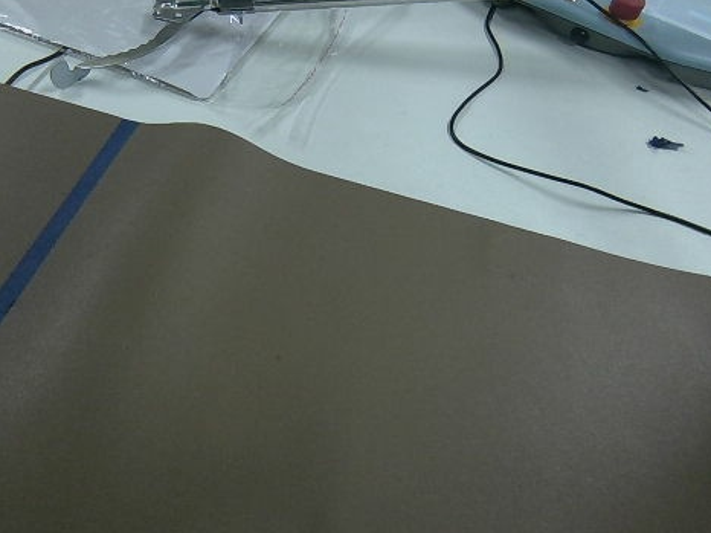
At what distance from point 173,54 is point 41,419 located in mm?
390

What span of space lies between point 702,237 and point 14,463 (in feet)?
1.608

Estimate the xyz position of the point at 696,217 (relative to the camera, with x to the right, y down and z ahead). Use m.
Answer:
(0.260, -0.037, 0.558)

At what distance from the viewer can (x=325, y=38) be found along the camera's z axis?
628 millimetres

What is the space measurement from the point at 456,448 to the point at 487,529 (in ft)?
0.108

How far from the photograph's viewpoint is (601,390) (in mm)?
318

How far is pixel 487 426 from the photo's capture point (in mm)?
298

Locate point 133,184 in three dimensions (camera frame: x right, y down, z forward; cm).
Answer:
(-11.2, -4.1, 35.2)

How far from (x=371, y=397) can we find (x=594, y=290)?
130 mm

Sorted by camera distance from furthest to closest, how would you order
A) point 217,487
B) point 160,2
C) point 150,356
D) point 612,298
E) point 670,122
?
point 670,122 > point 160,2 > point 612,298 > point 150,356 > point 217,487

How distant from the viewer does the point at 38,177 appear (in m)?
0.345

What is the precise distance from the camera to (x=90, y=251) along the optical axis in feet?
1.056

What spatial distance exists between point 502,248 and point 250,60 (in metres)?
0.329

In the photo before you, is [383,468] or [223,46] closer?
[383,468]

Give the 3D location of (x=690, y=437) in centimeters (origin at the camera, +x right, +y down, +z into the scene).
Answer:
(14.2, 7.3, 31.0)

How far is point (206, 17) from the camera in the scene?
1.999ft

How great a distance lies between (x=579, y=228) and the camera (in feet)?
1.750

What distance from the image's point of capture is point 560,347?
0.329 metres

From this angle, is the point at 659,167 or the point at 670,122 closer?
the point at 659,167

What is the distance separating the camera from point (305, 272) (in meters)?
0.333

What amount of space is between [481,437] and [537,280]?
0.308 ft

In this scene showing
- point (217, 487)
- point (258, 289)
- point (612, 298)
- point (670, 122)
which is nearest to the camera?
point (217, 487)

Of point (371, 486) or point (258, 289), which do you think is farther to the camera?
point (258, 289)
